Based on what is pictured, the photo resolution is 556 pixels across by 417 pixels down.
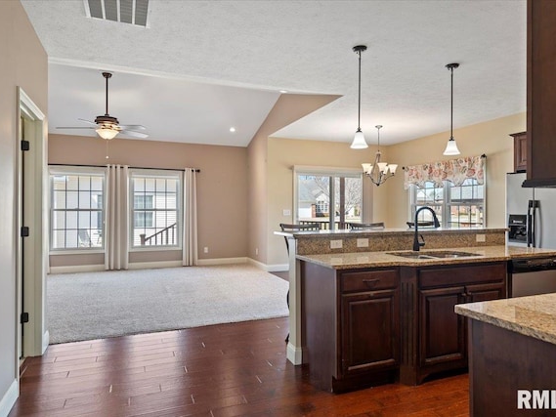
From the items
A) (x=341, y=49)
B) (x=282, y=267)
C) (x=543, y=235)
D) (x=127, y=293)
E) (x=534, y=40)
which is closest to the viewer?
(x=534, y=40)

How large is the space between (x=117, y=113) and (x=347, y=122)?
14.2ft

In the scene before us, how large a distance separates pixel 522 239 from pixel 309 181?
404cm

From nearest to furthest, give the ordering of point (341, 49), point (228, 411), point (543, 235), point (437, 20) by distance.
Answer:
point (228, 411), point (437, 20), point (341, 49), point (543, 235)

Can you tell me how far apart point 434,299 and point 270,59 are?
2643 millimetres

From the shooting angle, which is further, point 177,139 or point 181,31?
point 177,139

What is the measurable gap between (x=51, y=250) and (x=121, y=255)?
4.28ft

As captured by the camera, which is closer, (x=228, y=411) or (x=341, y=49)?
(x=228, y=411)

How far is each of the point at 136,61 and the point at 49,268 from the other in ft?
17.8

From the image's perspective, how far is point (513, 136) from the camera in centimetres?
502

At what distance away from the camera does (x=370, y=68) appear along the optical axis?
387 centimetres

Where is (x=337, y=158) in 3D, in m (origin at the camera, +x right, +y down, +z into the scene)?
(1.27, -1.06, 7.92)

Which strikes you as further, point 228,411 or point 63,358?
point 63,358

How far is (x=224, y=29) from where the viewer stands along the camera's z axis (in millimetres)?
3070

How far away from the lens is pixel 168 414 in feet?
7.78

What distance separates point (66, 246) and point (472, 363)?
26.4 ft

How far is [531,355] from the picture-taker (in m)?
1.20

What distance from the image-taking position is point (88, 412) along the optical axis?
2.40 m

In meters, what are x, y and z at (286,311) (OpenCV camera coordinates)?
(0.11, 1.30, 4.71)

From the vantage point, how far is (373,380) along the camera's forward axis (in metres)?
2.73

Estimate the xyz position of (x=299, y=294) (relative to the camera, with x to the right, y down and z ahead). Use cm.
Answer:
(18, 71, 308)

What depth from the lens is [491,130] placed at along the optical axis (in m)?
5.83

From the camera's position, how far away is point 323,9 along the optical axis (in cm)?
274
